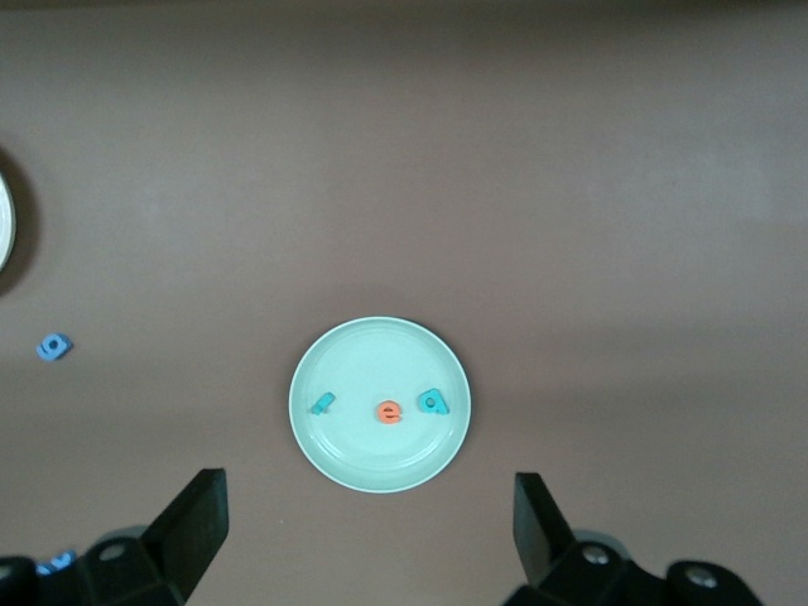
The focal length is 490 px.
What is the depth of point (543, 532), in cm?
11.5
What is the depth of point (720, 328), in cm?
54.3
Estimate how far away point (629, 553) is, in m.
0.571
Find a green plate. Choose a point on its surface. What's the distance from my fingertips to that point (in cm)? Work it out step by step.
Where the fingertips would meet: pixel (374, 482), depth ≈ 16.4 cm
Green plate: pixel (380, 461), depth ≈ 55.8 cm
Ahead = object depth - fingertip depth = 55.8 - 16.4 = 39.4 cm
Right of the fingertips ≈ -1.9 cm
Down from the fingertips ≈ 11.9 cm
Distance = sqrt(ahead^2 + right^2 + down^2) = sqrt(39.4^2 + (-1.9)^2 + 11.9^2) = 41.2 cm
